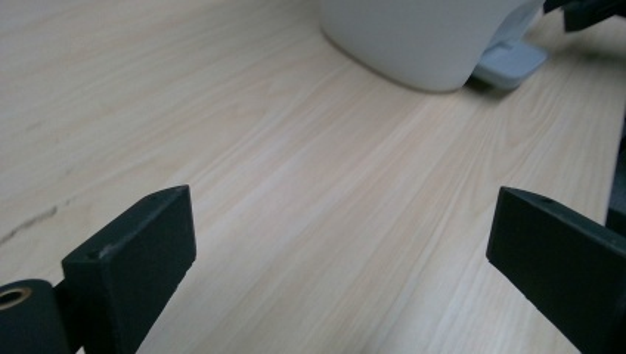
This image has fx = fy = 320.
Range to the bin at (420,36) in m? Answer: About 0.248 metres.
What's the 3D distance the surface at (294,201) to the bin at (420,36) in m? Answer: About 0.165 metres.
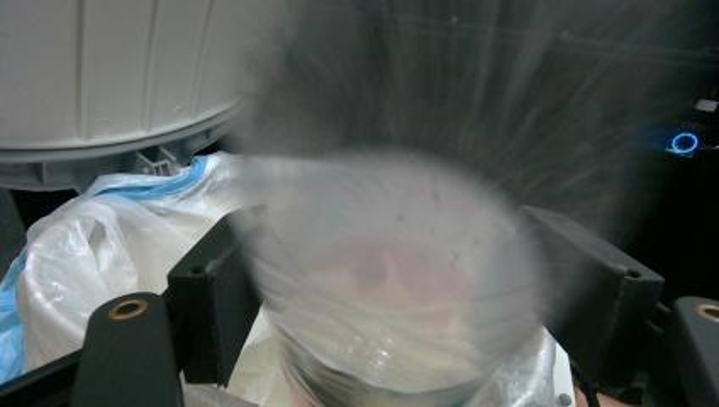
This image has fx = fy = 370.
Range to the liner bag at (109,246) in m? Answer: About 0.169 metres.
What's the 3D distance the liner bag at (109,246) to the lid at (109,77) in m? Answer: About 0.078 metres.
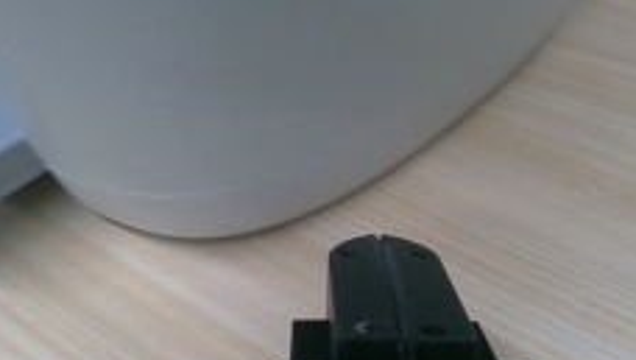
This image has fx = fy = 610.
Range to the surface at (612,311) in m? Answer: About 0.120 metres.
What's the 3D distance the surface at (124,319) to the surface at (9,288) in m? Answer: About 0.029 metres.
